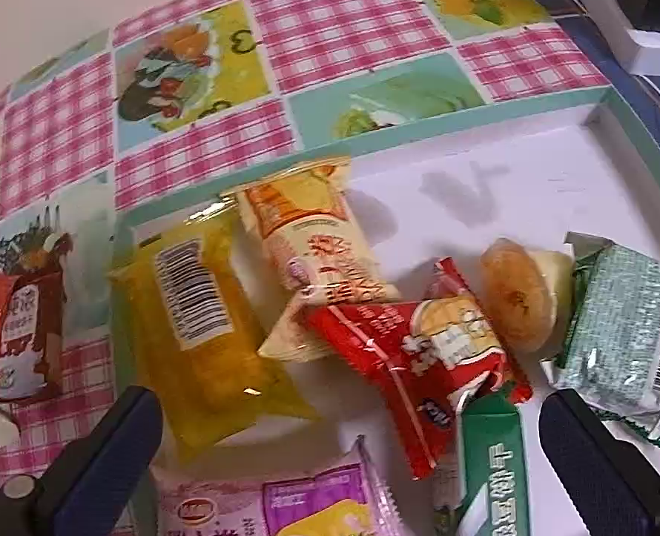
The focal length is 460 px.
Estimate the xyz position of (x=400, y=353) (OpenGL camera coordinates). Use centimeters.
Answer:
(2.4, -3.0, -15.5)

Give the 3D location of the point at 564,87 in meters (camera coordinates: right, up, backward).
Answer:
(0.149, 0.114, -0.247)

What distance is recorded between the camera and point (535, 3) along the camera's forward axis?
11.21 inches

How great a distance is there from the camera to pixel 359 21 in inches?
11.63

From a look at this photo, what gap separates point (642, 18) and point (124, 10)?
1.355 ft

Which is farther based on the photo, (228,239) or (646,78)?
(646,78)

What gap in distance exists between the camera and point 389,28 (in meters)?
0.29

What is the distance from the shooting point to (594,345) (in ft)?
0.47

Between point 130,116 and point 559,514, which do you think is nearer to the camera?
point 559,514

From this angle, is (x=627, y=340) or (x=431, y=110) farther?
(x=431, y=110)

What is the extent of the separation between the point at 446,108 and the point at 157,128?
0.19 m

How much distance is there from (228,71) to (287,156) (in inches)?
4.88

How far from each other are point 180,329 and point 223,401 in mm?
32

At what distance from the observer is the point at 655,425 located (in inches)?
5.83

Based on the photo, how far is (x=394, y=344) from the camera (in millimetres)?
154

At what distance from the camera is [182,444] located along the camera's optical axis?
17.0cm

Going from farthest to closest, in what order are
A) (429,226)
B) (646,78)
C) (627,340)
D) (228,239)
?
1. (646,78)
2. (429,226)
3. (228,239)
4. (627,340)

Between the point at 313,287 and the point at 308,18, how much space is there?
232 mm

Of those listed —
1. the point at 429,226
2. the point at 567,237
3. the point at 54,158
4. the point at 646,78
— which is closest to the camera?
the point at 567,237

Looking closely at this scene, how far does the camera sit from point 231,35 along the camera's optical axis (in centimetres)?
30.4

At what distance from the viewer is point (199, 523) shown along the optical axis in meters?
0.15

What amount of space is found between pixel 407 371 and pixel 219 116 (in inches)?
8.13

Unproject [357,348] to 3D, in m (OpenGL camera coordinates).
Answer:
(0.009, -0.028, -0.155)
